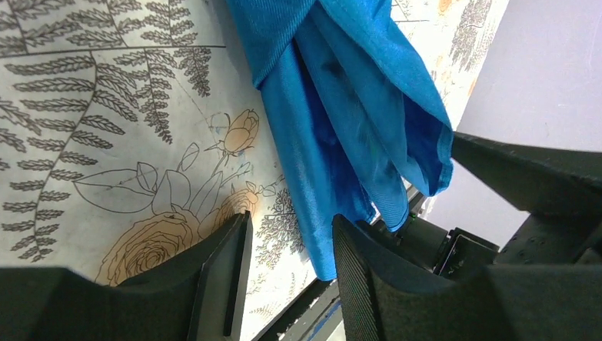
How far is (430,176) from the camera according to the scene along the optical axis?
0.23 m

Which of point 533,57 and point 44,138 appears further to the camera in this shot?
point 533,57

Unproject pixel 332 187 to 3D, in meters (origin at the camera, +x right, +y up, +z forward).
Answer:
(0.017, -0.010, 0.185)

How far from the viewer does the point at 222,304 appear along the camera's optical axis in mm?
91

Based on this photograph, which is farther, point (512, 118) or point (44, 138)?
point (512, 118)

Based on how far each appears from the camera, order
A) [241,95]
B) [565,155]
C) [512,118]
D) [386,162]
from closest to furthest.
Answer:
[241,95], [565,155], [386,162], [512,118]

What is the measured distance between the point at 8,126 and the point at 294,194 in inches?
4.41

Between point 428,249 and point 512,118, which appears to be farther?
point 512,118

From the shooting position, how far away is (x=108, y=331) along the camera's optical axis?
4.2cm

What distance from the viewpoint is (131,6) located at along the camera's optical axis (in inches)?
3.04

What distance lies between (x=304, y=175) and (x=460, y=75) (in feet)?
1.29

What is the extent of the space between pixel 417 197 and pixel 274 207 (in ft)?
1.36

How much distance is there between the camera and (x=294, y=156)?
13.9 cm

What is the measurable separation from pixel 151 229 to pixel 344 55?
9.4cm

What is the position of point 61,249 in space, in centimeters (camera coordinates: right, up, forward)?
(-6.4, -2.1, 8.6)

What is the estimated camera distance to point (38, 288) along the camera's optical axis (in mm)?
32

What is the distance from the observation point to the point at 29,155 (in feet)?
0.23

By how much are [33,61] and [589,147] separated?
77.1cm

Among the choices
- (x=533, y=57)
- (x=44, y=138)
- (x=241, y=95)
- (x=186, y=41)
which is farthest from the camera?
(x=533, y=57)

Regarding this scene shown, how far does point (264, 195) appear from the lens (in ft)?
0.53

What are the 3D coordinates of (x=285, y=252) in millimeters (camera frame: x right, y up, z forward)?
(-10, -52, 208)

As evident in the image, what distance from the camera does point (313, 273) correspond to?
0.889ft

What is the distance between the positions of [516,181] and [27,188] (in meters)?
0.21
